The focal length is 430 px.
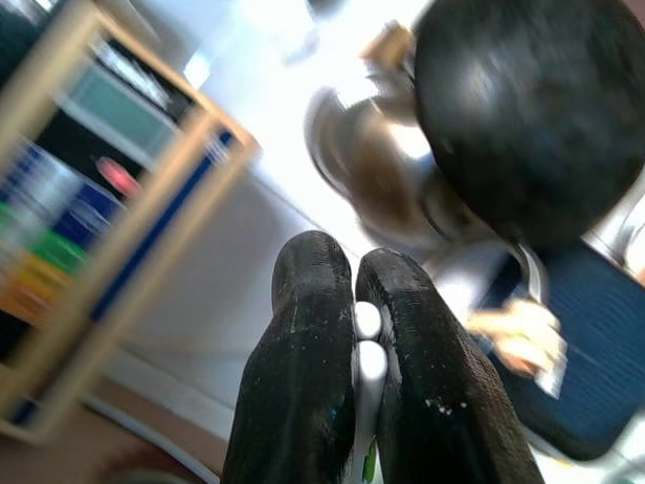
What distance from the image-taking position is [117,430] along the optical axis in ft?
1.300

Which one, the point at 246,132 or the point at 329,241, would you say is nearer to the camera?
the point at 329,241

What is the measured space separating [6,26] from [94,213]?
0.115 metres

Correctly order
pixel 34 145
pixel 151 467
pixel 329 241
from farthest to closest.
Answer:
pixel 151 467 > pixel 34 145 > pixel 329 241

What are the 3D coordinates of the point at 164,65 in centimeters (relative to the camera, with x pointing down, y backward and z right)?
(-11.6, -27.4, -10.4)

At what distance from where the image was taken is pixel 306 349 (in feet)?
0.201

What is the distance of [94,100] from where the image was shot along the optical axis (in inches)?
10.22

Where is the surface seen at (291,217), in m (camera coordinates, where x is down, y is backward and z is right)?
(-0.029, -0.495, -0.037)

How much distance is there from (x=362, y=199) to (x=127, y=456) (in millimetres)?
334

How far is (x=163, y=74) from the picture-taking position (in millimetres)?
272

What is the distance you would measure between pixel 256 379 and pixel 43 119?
267 mm

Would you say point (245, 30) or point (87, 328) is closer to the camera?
point (87, 328)

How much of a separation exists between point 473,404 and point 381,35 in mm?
502

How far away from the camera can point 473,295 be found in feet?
1.882

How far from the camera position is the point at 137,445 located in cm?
39.8

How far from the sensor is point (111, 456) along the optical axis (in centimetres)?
36.6

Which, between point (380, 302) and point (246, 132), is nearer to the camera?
point (380, 302)

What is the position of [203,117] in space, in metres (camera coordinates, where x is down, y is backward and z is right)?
(-0.084, -0.284, -0.081)

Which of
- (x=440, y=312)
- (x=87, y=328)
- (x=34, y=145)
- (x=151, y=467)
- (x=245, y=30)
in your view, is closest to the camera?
(x=440, y=312)

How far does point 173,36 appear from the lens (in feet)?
1.430

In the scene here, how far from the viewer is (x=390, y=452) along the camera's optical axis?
6.5cm

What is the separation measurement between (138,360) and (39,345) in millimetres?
194

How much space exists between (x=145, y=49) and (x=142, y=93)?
2.8 cm
